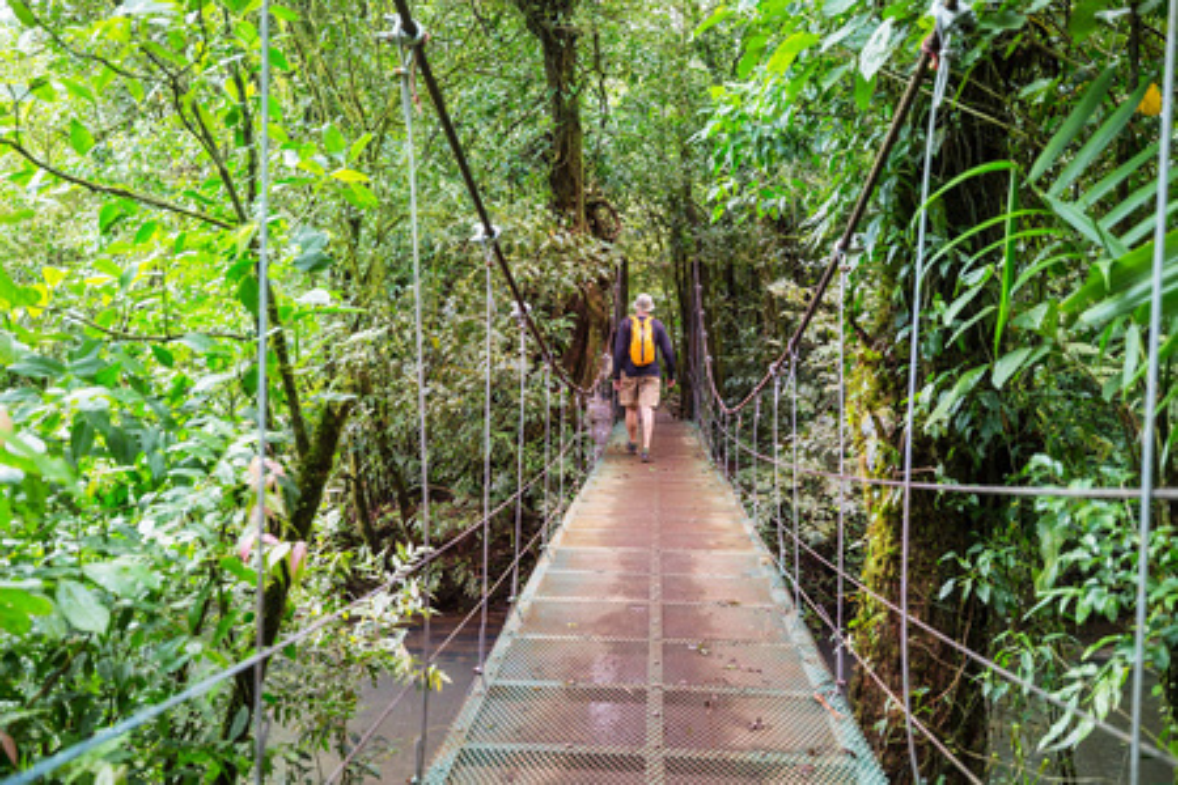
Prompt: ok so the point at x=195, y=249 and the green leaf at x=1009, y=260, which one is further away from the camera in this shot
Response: the point at x=195, y=249

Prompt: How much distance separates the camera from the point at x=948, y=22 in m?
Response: 2.85 m

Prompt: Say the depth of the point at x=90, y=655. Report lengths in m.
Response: 2.69 m

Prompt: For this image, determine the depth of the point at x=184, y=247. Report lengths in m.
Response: 3.30 m

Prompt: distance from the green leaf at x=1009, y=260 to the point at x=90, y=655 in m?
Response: 2.63 m

